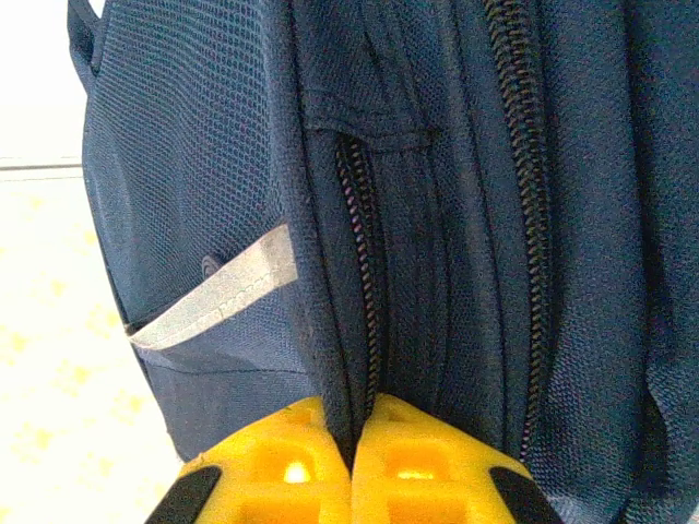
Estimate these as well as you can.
depth reading for point (238,133) ... 9 centimeters
point (490,51) z distance from camera ... 8 centimeters
point (490,51) ↔ point (475,173) distance ... 2 centimeters
